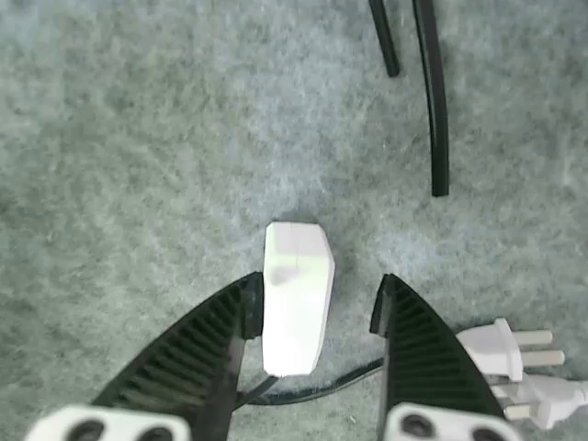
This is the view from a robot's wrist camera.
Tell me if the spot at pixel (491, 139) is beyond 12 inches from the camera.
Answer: no
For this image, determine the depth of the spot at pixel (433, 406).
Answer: 0.080 meters
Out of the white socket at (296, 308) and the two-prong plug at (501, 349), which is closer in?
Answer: the white socket
